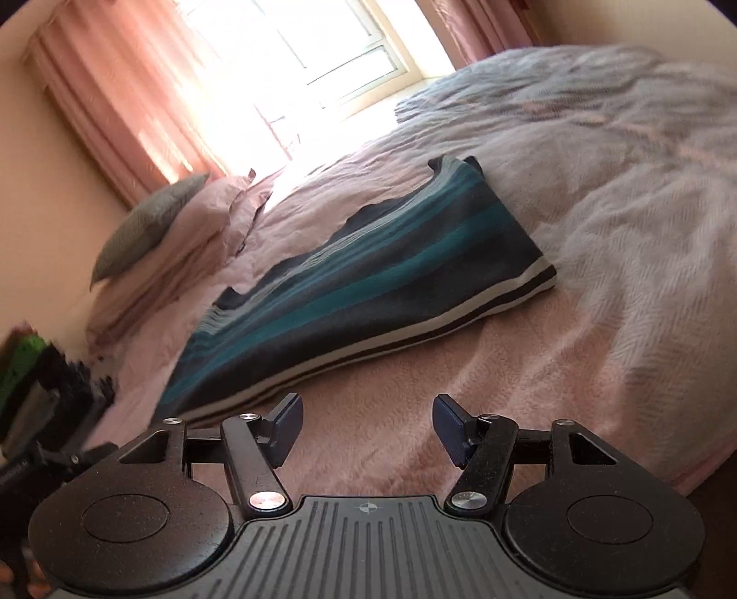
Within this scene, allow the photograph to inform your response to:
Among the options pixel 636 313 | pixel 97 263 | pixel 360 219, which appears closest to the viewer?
pixel 636 313

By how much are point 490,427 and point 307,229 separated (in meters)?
0.588

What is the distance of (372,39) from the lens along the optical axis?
1984 mm

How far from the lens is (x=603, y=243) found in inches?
8.06

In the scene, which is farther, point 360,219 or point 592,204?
point 360,219

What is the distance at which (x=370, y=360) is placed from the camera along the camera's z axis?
0.253 meters

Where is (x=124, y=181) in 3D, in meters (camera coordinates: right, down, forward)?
(-1.511, -0.858, 1.619)

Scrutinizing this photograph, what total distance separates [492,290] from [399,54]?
8.870 feet

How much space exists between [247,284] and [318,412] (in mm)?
435

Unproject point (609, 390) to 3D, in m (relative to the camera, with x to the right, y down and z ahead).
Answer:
(0.123, 0.036, 0.142)

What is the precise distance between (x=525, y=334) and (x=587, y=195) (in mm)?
167

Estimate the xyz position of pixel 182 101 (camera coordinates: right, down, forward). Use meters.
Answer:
(-1.017, -1.195, 1.411)

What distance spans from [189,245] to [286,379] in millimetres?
742

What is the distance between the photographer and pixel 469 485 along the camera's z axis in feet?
0.206

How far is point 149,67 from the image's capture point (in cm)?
124.7

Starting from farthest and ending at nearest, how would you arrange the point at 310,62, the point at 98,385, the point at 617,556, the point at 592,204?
the point at 310,62, the point at 98,385, the point at 592,204, the point at 617,556

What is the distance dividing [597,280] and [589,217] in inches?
3.01

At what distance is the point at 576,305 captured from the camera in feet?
0.616

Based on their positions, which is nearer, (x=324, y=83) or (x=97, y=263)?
(x=97, y=263)

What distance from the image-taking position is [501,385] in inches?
7.07

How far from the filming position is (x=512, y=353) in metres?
0.191

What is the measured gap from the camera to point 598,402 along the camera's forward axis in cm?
14.3

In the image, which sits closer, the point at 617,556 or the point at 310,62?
the point at 617,556
